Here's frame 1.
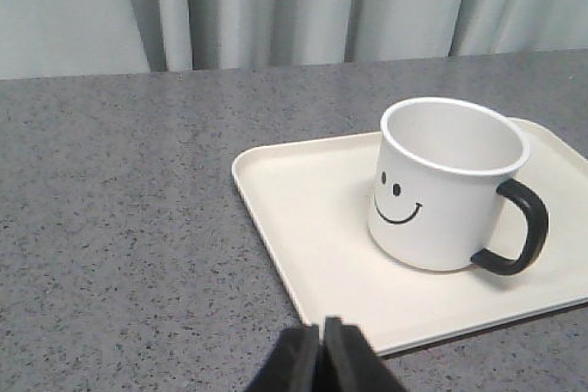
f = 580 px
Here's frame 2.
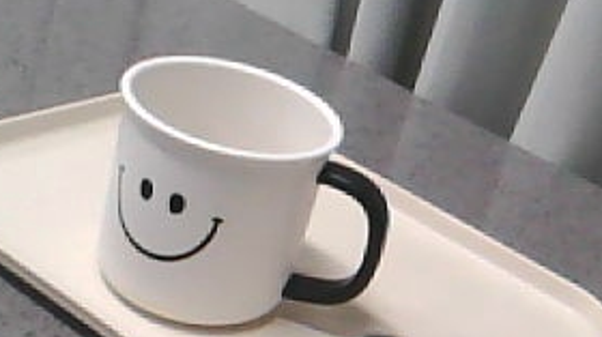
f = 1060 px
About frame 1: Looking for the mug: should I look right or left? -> right
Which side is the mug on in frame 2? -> left
